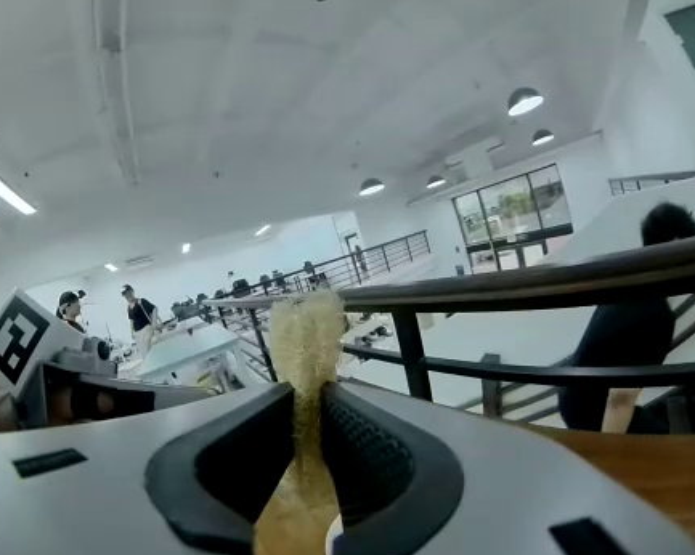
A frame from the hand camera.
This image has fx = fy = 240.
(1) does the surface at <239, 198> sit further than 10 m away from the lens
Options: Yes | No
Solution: No
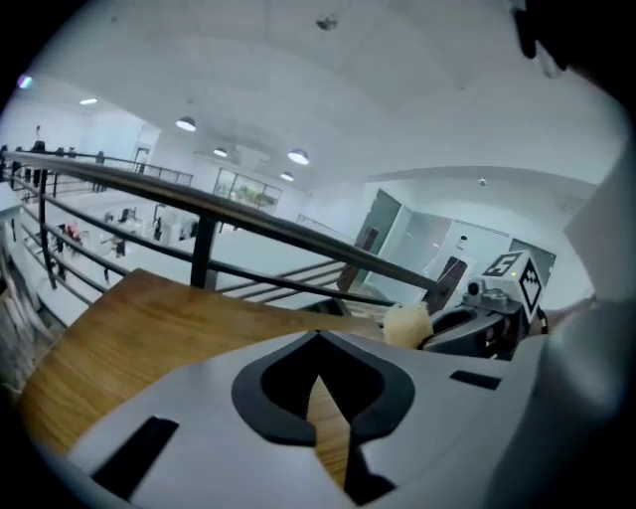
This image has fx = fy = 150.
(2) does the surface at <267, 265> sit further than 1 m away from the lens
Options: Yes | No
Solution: Yes
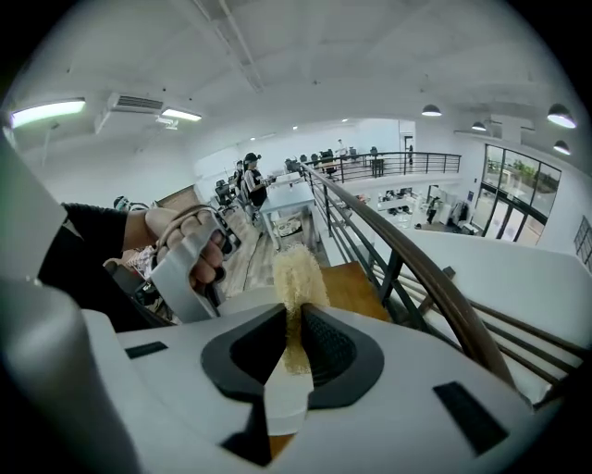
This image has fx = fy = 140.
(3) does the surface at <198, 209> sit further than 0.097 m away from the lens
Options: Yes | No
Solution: Yes
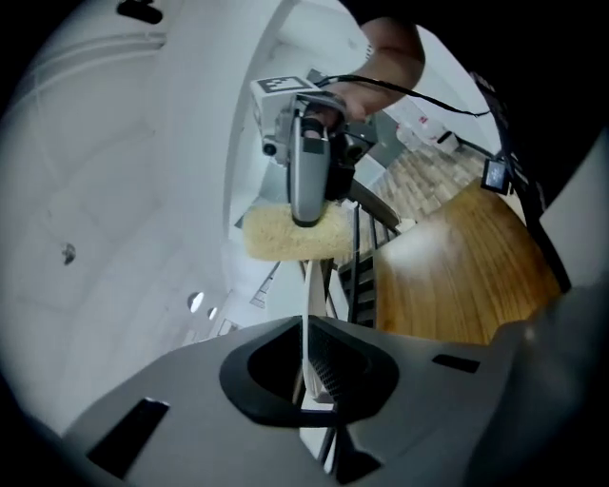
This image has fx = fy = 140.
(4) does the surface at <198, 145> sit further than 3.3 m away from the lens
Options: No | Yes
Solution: No
